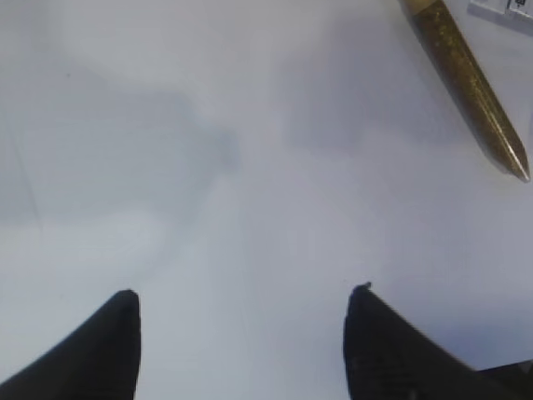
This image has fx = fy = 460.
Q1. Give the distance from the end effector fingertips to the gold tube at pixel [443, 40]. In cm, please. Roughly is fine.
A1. 17 cm

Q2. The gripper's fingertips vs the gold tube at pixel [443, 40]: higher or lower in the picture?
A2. lower

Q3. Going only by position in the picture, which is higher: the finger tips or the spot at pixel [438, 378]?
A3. the finger tips

